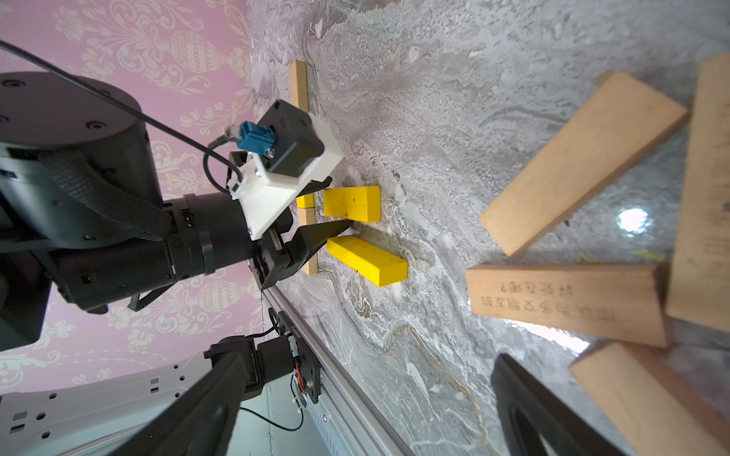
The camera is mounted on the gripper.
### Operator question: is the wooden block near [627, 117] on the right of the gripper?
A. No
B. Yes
B

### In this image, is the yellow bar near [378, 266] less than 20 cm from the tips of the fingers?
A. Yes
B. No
A

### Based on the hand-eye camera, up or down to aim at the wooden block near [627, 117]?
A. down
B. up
B

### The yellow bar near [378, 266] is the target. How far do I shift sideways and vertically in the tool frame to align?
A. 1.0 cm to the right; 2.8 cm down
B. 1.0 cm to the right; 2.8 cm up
A

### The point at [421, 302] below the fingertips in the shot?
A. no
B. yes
A

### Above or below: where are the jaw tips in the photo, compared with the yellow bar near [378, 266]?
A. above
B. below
B

